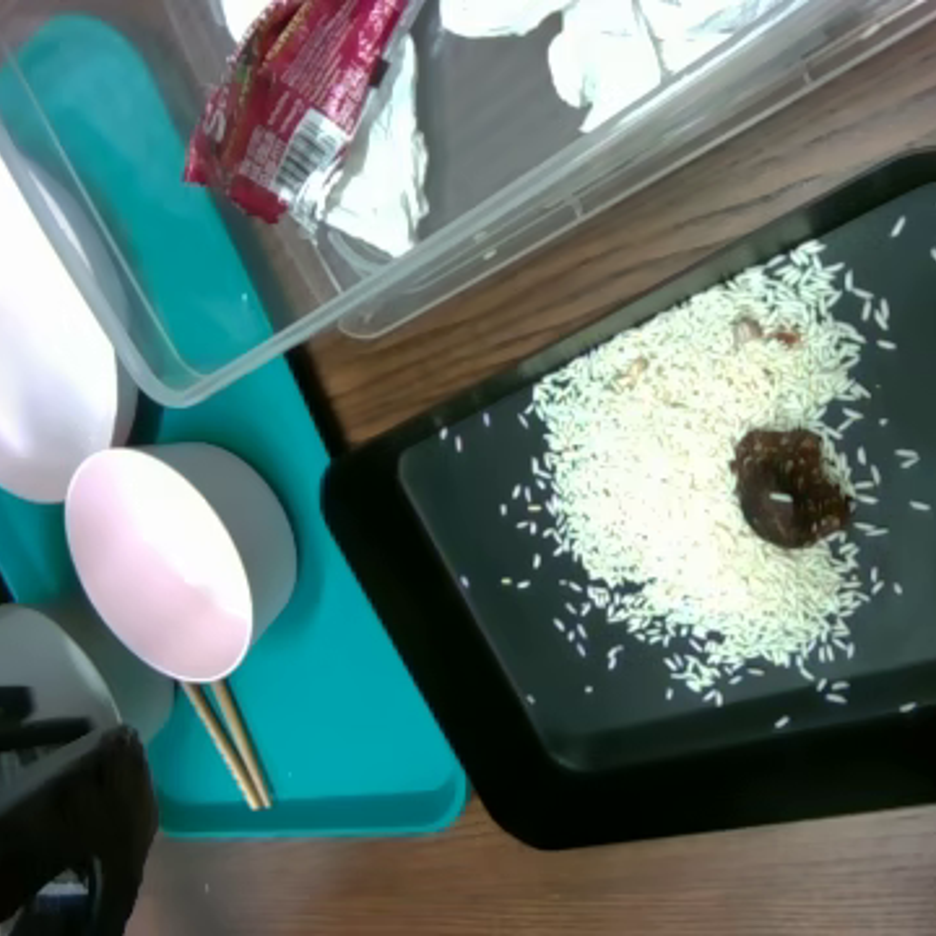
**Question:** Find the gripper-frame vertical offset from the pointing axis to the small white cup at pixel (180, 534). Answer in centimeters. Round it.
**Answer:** 13 down

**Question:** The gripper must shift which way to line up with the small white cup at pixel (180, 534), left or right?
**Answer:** left

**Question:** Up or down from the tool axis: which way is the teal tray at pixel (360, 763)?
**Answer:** down

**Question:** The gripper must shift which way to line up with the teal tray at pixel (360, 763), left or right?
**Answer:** left

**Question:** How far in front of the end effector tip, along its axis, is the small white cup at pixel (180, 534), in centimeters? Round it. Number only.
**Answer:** 29

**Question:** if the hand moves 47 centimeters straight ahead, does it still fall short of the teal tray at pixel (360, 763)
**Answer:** no

